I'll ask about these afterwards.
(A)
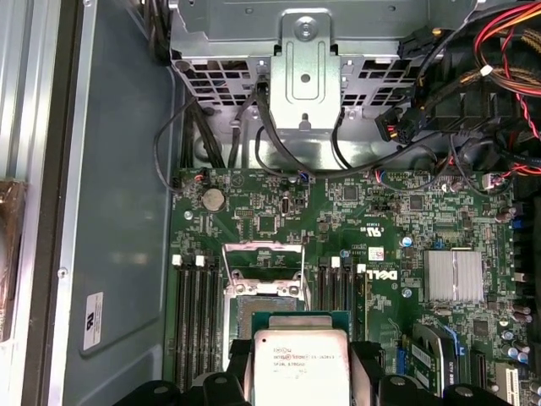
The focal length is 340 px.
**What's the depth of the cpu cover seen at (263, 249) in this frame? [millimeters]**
295 mm from the camera.

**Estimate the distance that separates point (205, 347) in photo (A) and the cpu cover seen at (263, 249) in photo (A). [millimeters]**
The distance is about 100 mm.

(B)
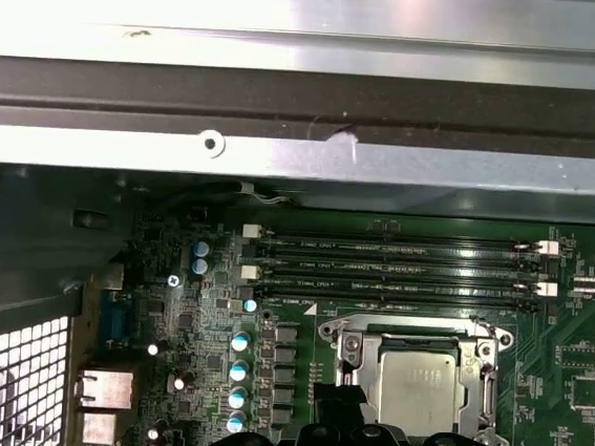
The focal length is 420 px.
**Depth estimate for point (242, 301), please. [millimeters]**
About 215 mm.

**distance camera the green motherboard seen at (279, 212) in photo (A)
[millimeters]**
302 mm from the camera.

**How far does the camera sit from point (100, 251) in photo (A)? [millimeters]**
About 190 mm from the camera.

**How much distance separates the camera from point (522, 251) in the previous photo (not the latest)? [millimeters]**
Close to 277 mm.

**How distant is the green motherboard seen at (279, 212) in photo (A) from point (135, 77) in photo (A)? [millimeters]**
About 157 mm apart.

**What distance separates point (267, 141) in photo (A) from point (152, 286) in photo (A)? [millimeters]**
The distance is about 167 mm.

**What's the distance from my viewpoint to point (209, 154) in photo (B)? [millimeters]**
Looks like 73 mm.

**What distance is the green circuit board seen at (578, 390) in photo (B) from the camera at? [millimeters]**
Depth: 214 mm.

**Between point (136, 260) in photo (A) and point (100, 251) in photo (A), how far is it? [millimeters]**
Straight line: 56 mm.

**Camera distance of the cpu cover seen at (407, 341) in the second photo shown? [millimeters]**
212 mm or so.

